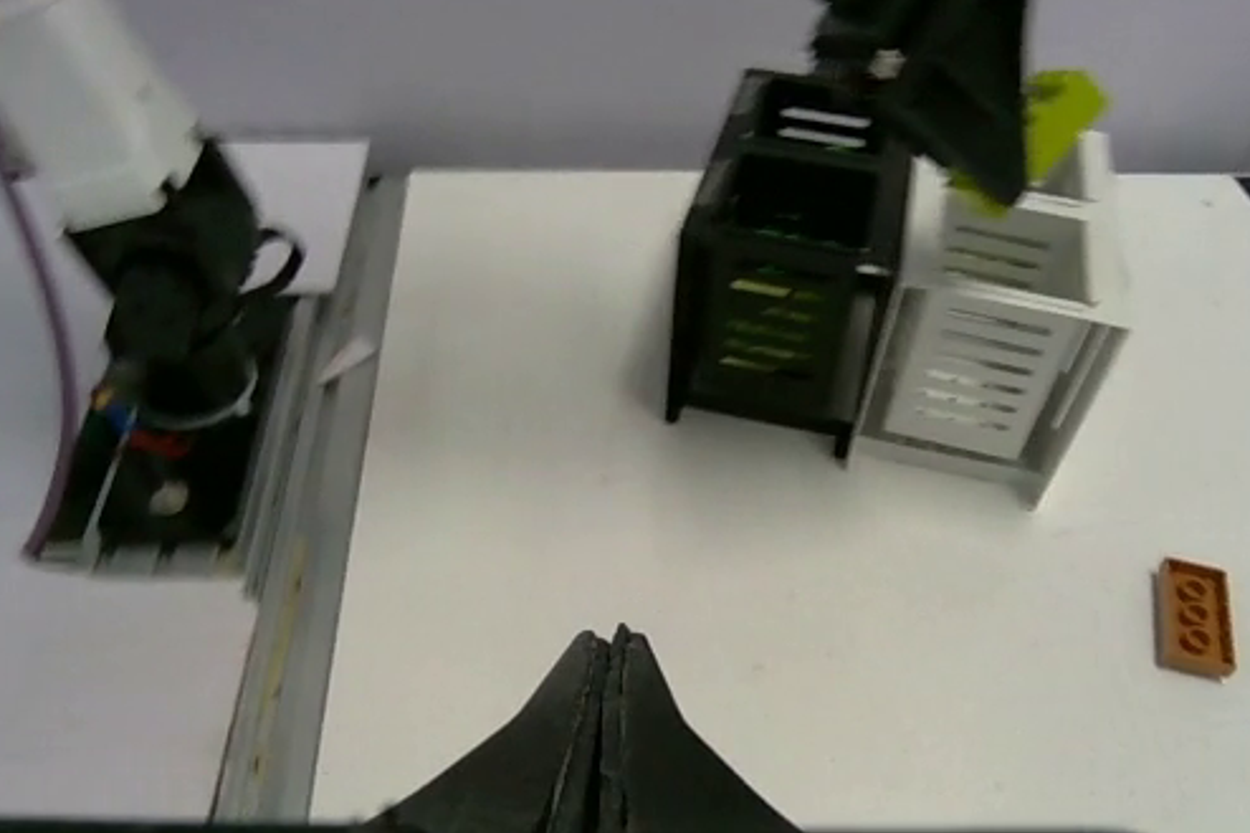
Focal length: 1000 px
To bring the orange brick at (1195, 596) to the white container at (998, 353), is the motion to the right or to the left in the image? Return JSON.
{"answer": "left"}
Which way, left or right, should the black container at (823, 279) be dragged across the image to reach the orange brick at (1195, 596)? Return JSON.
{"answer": "right"}
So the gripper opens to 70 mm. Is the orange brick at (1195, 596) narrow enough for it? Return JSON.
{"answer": true}
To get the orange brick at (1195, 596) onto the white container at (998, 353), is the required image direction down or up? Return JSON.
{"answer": "up"}
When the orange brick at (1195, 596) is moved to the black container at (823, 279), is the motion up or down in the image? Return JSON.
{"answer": "up"}
